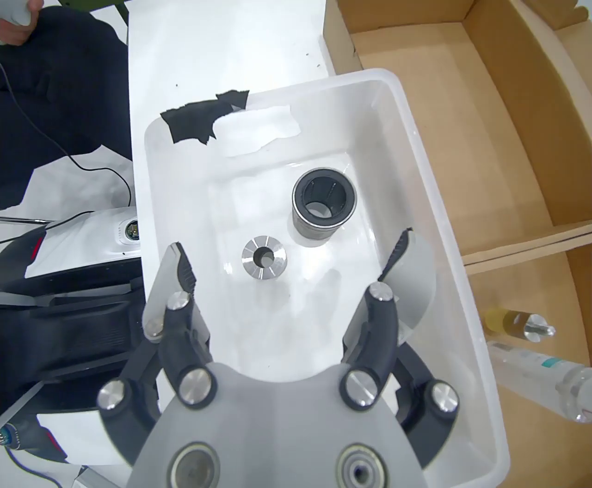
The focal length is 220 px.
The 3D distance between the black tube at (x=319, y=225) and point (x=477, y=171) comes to 21.4 cm.
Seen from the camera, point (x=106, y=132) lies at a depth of 41.8 cm.
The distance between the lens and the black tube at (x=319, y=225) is 17.1 cm.
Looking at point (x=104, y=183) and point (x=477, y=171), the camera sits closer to point (x=477, y=171).
